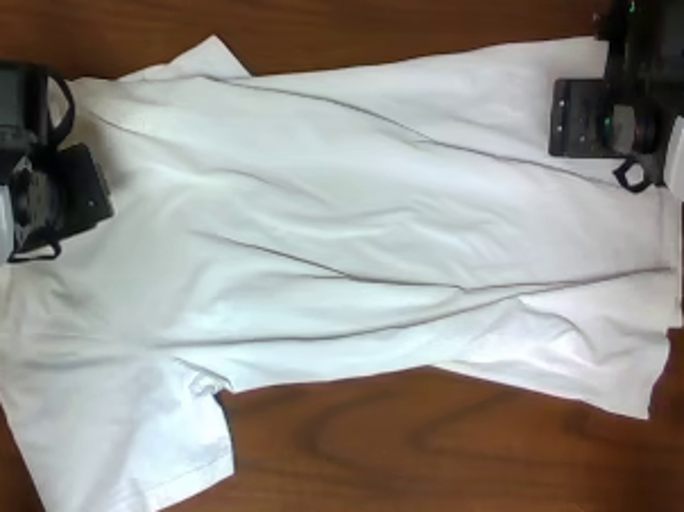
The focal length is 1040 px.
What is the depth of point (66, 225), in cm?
84.7
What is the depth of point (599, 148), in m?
0.870
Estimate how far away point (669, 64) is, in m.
0.736
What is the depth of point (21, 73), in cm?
73.7
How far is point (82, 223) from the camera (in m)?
0.845
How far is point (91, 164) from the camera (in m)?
0.841
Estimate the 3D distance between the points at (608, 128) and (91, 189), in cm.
42.0
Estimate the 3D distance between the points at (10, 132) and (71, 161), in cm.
12.3
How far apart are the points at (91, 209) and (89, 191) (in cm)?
1.5
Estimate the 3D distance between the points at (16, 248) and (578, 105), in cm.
48.2
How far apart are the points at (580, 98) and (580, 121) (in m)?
0.019
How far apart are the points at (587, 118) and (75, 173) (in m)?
0.428
